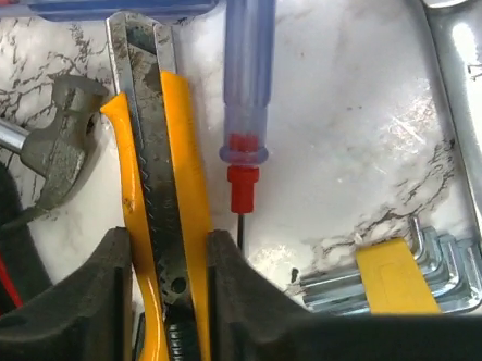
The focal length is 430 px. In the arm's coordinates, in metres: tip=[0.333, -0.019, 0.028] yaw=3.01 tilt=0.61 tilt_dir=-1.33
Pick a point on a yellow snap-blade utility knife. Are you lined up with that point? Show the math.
Yellow snap-blade utility knife: pixel (161, 172)
Spot straight below the gripper: (173, 241)
Gap right in the image ≈ -0.003 m
Gap up in the image ≈ 0.025 m
Image right, in the arm's axes = (cos(yaw), sin(yaw)) = (cos(3.01), sin(3.01)) = (-0.991, 0.131)
Image up, in the arm's axes = (-sin(yaw), cos(yaw)) = (-0.131, -0.991)
Move = gap right · image right + gap up · image up = -0.003 · (-0.991, 0.131) + 0.025 · (-0.131, -0.991) = (0.000, -0.025) m
Goal = tip + move = (0.333, -0.019) + (0.000, -0.025) = (0.333, -0.044) m
Length of the move = √(0.000² + (-0.025)²) = 0.025 m
Lined up (within 0.02 m)? 0.025 ≥ 0.02, so no
